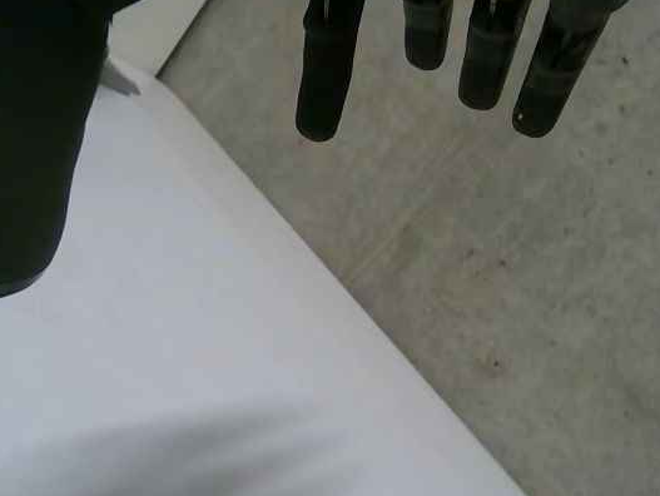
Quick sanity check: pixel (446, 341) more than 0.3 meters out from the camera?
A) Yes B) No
A
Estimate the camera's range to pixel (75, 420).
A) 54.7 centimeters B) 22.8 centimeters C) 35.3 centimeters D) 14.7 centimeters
B
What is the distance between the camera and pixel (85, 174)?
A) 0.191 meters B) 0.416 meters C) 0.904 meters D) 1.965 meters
B
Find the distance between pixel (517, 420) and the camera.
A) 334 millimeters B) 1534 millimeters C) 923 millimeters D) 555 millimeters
D
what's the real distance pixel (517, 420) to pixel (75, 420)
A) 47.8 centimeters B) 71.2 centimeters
A
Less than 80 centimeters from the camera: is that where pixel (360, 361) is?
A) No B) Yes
B
